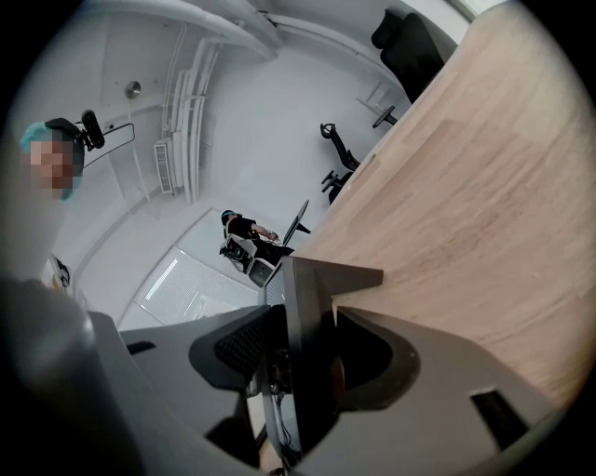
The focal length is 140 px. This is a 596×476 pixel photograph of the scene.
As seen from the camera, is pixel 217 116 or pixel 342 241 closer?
pixel 342 241

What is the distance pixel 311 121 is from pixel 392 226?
2.027 meters

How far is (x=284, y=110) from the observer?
1.483m

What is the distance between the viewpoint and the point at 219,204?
9.053 feet

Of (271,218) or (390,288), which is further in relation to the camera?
(271,218)

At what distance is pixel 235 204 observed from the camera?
108.56 inches

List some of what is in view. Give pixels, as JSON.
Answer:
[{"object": "telephone", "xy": [312, 316]}]

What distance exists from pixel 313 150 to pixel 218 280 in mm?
2448

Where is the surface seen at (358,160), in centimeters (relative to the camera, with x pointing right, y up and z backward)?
(80.7, 106.2, -170.2)

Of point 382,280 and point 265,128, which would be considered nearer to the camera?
point 382,280

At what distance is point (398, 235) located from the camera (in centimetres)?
14.2

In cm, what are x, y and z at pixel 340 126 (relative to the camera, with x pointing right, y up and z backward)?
(51.4, 141.4, -148.2)

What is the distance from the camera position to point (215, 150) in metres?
2.054

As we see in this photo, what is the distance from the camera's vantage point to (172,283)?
1662 millimetres

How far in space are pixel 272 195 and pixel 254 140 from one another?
0.945 metres

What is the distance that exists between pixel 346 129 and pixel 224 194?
2.484 metres

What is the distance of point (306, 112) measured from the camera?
4.778ft

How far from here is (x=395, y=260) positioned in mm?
132
